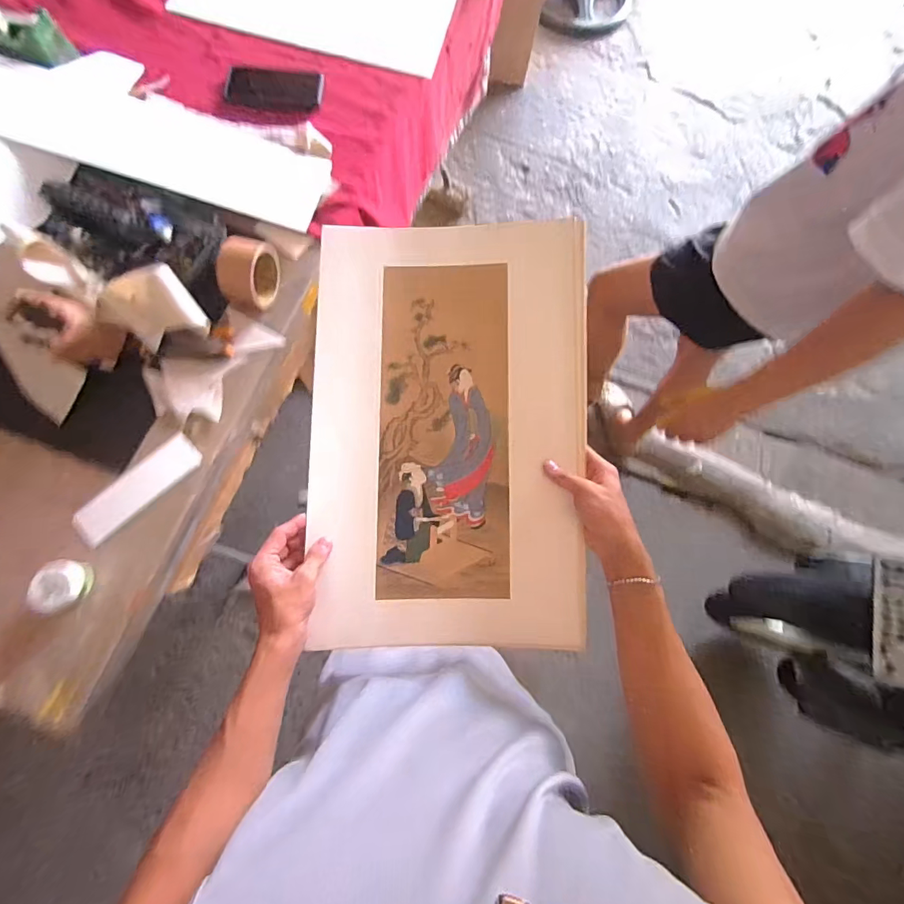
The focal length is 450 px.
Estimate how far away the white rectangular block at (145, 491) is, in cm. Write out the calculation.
Edges: (79, 534), (193, 444)
True size ≈ 19.5 cm
Size in pixels = √((193 − 79)² + (534 − 444)²) = 145 px
Distance = focal length × true size ÷ size in pixels = 450 × 19.5 ÷ 145 = 60.5 cm
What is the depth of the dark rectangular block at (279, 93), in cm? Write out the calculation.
Edges: (223, 86), (322, 95)
True size ≈ 17.4 cm
Size in pixels = √((322 − 223)² + (95 − 86)²) = 99 px
Distance = focal length × true size ÷ size in pixels = 450 × 17.4 ÷ 99 = 79.1 cm
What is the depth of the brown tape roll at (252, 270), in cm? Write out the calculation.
Edges: (247, 237), (248, 313)
True size ≈ 11.1 cm
Size in pixels = √((248 − 247)² + (313 − 237)²) = 76 px
Distance = focal length × true size ÷ size in pixels = 450 × 11.1 ÷ 76 = 65.7 cm
